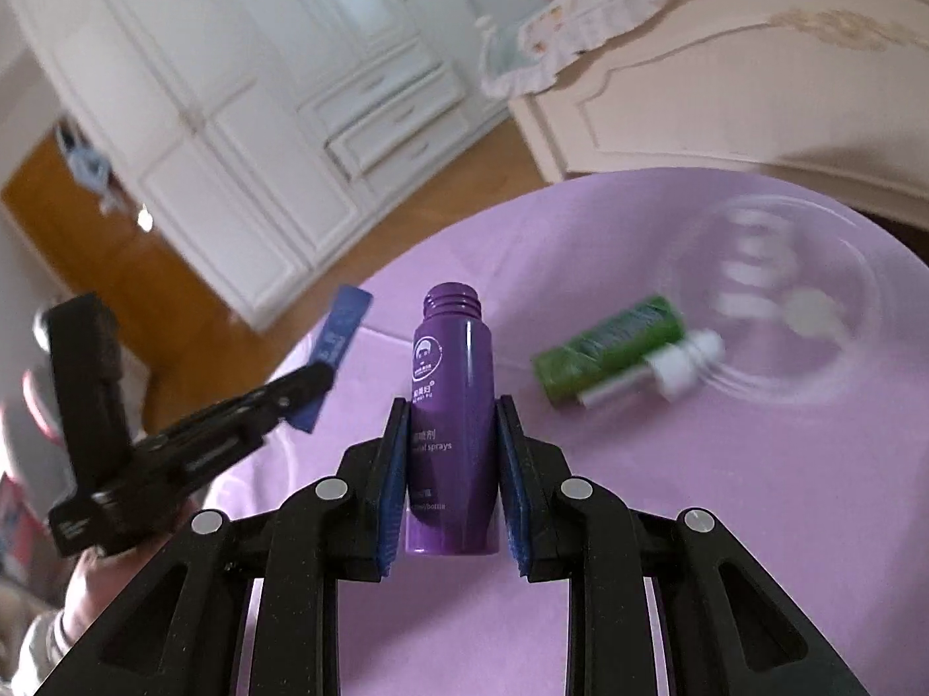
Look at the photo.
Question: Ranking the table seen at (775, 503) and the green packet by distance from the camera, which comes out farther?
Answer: the green packet

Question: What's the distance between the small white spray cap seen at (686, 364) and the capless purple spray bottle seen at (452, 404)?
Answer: roughly 0.144 meters

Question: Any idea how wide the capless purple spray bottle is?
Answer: roughly 0.023 meters

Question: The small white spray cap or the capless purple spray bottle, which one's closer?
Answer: the capless purple spray bottle

